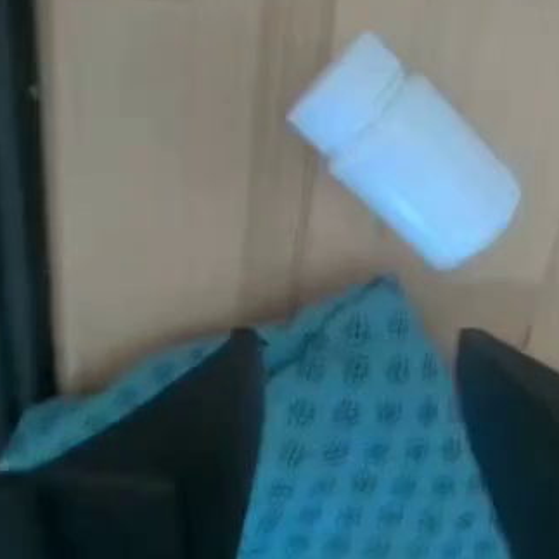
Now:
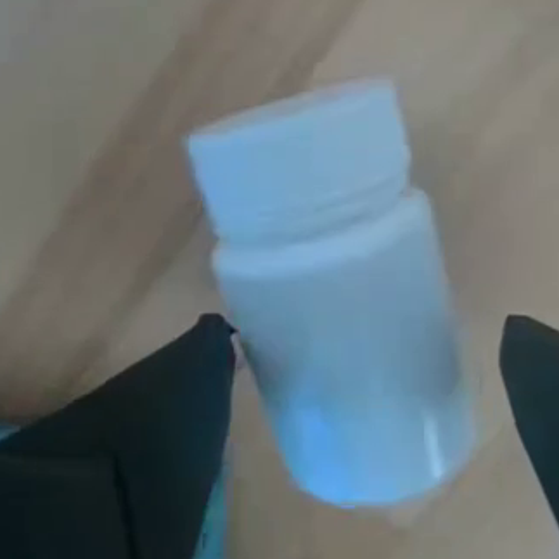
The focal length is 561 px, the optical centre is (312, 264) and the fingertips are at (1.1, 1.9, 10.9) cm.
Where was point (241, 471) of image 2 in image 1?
[402, 275]
